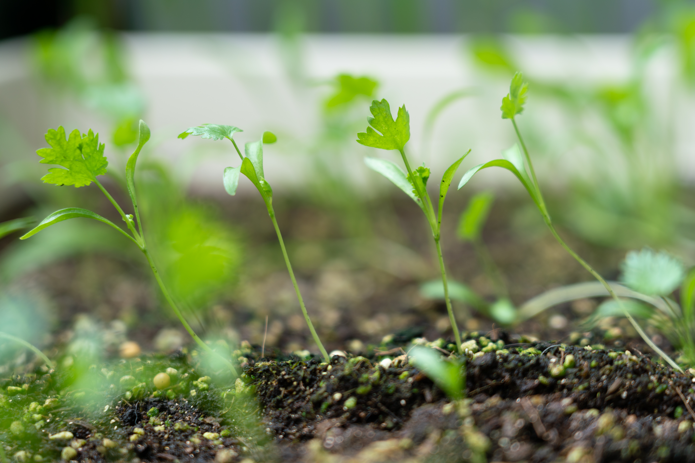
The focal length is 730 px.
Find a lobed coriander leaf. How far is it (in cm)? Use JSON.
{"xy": [73, 157], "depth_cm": 11.9}
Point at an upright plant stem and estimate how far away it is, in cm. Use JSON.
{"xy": [584, 264], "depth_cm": 12.0}
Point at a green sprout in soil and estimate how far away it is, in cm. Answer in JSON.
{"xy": [536, 195], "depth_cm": 12.7}
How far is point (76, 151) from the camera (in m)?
0.119
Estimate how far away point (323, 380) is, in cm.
12.7
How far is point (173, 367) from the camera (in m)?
0.137
